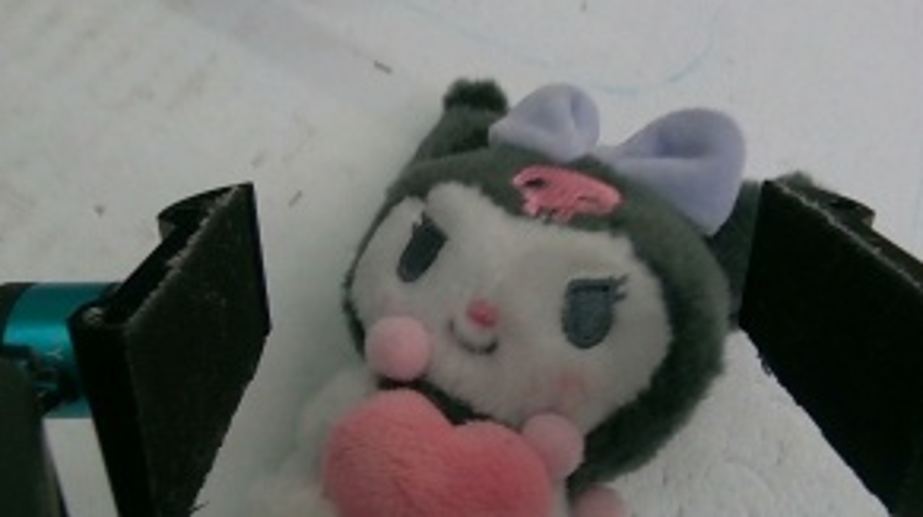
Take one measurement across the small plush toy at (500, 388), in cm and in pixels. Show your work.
Actual size ≈ 5.3 cm
Edge pixels: (351, 320), (648, 457)
Size in pixels = √((648 − 351)² + (457 − 320)²) = 327 px
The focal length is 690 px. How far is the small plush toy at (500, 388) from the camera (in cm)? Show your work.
Distance from the camera = focal length × actual size / size in pixels = 690 × 5.3 / 327 = 11.2 cm
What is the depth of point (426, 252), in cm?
11.2
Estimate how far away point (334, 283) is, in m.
0.155
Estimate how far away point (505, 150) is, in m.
0.128
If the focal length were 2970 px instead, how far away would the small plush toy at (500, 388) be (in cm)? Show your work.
Distance from the camera = focal length × actual size / size in pixels = 2970 × 5.3 / 327 = 48.1 cm
